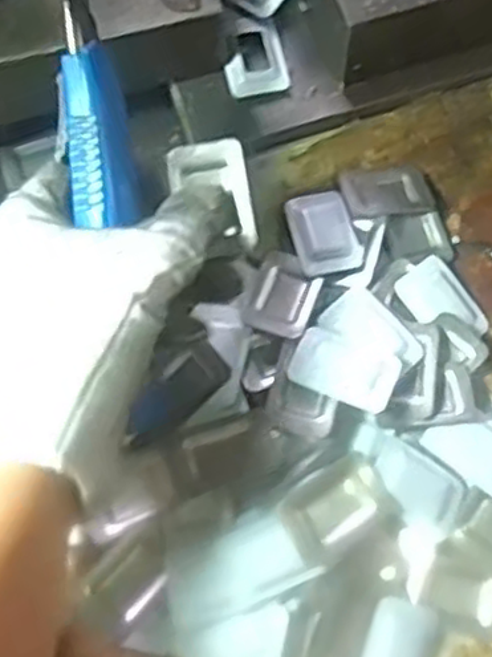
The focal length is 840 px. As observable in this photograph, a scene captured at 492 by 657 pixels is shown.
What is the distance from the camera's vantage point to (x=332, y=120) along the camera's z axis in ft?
1.190

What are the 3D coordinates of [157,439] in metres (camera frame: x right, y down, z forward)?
(-0.033, 0.042, 0.324)

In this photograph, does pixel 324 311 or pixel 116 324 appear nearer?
pixel 116 324

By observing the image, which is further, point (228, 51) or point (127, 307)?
point (228, 51)

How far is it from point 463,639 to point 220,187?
0.627 ft

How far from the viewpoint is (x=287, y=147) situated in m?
0.363

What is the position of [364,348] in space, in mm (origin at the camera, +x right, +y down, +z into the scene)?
(46, 8, 329)

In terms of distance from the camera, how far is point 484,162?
37.8 centimetres

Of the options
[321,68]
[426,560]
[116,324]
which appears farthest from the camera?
[321,68]

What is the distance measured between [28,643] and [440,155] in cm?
25.9

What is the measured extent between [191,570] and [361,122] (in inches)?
7.91

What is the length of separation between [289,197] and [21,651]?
0.203 m

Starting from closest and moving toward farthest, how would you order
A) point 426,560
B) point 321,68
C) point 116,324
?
point 116,324
point 426,560
point 321,68

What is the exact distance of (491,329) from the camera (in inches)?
13.84

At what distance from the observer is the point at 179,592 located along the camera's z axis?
0.311 metres

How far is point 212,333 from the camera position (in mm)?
334

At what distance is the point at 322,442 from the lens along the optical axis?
1.036 feet

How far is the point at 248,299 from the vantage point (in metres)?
0.342

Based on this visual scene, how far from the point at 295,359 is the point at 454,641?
122 millimetres

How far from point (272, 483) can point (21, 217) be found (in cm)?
13.1

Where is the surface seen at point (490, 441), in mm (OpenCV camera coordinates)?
(97, 45, 331)

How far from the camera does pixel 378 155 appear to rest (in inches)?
14.56
